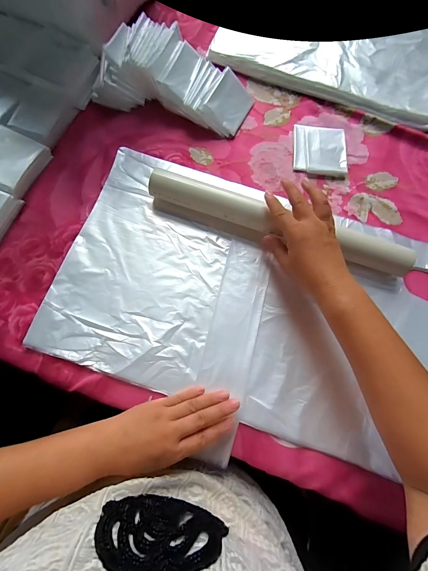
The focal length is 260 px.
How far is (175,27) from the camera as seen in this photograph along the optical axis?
1.312ft

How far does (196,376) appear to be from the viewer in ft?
1.067

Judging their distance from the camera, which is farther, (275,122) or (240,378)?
(275,122)

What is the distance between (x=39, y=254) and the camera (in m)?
0.360

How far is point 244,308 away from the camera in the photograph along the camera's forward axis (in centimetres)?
34.8

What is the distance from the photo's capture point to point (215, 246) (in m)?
0.370

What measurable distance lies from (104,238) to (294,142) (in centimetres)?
32.7

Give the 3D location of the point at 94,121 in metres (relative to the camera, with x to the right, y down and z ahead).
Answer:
(-0.184, -0.253, 0.407)

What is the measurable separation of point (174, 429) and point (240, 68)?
0.553m

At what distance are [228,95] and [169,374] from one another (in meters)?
0.425

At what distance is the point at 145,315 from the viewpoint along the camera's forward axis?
0.345 meters

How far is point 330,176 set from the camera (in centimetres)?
40.9

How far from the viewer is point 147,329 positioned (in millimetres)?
335

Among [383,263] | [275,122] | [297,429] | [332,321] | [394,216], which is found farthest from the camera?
[275,122]

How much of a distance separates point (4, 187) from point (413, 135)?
622 mm

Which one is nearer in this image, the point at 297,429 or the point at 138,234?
the point at 297,429

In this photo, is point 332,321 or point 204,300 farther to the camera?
point 204,300

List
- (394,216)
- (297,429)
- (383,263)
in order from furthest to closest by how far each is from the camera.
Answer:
(394,216) → (383,263) → (297,429)

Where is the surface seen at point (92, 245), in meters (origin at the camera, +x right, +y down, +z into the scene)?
(-0.166, -0.055, 0.360)

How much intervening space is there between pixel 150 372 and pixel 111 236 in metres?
0.190

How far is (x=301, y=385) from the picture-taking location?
325 millimetres

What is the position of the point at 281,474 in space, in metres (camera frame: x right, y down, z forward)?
(0.078, 0.218, 0.303)

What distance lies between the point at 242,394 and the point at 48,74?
50.6cm
